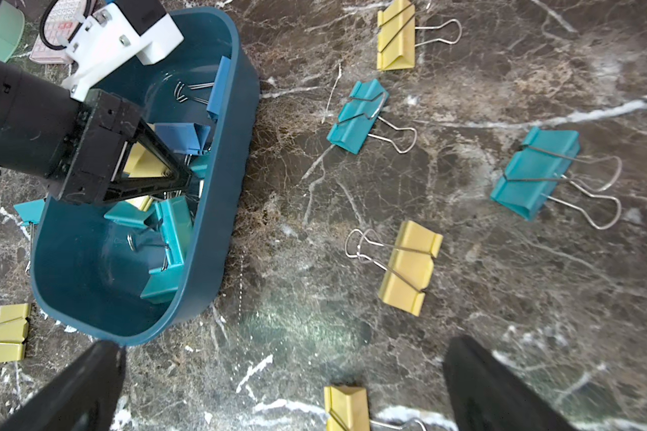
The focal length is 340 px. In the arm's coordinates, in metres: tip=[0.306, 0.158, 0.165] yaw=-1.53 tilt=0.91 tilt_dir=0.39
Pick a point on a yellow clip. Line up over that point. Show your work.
Yellow clip: at (345, 424)
Where the gripper would land: (371, 330)
Error right in the image ≈ -0.017 m
Error up in the image ≈ -0.047 m
Image right, in the arm's axes = (cos(yaw), sin(yaw)) = (cos(-1.53), sin(-1.53)) = (0.041, -0.999)
Image up, in the arm's axes = (-sin(yaw), cos(yaw)) = (0.999, 0.041)
Move = error right · image right + error up · image up = -0.017 · (0.041, -0.999) + (-0.047) · (0.999, 0.041) = (-0.048, 0.015) m
New position = tip + move = (0.306, 0.158) + (-0.048, 0.015) = (0.258, 0.173) m
Distance to move = √((-0.048)² + 0.015²) = 0.050 m
Lined up to begin with (within 0.02 m)? 0.050 ≥ 0.02, so no
